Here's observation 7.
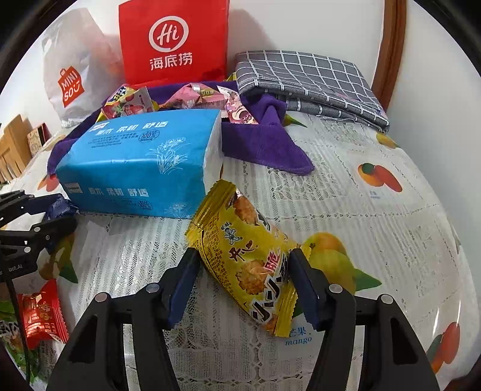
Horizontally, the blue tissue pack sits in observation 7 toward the left.
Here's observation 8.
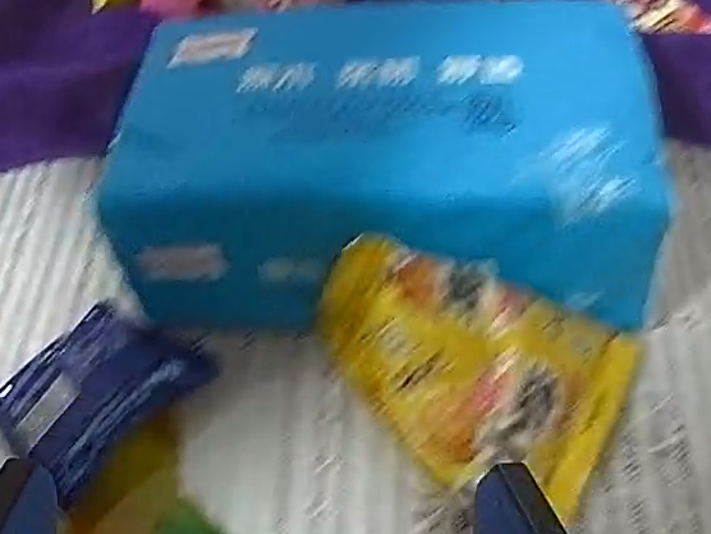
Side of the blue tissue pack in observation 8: right.
